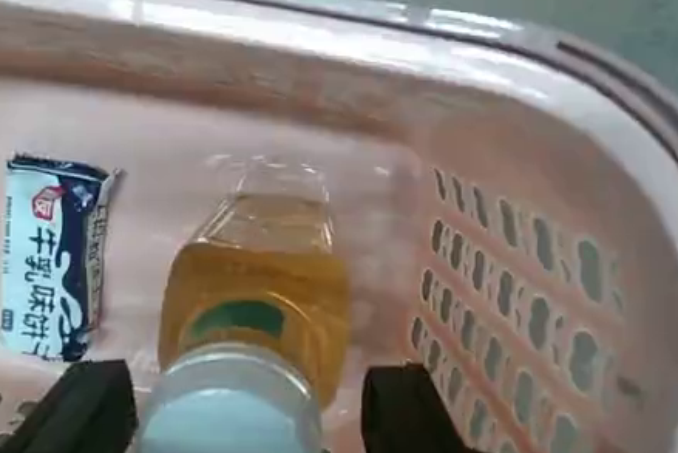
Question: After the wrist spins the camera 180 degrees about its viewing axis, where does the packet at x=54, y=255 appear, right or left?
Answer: Right

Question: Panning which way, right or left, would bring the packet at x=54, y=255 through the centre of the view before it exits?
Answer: Left

